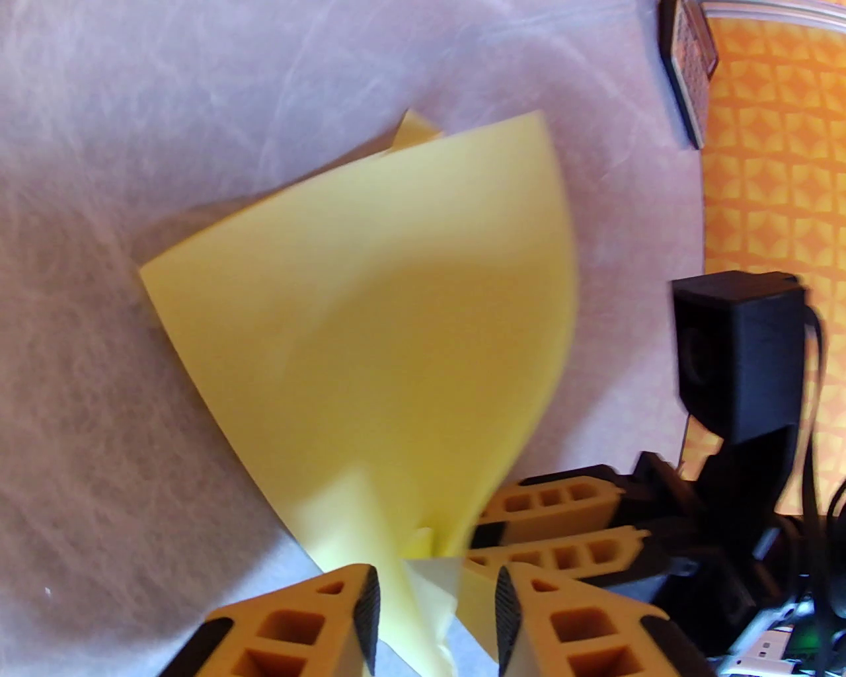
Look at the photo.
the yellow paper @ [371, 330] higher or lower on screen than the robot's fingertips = higher
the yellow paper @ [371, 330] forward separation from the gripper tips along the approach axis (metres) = 0.036
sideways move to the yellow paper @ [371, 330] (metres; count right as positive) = -0.006
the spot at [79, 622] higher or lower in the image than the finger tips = lower
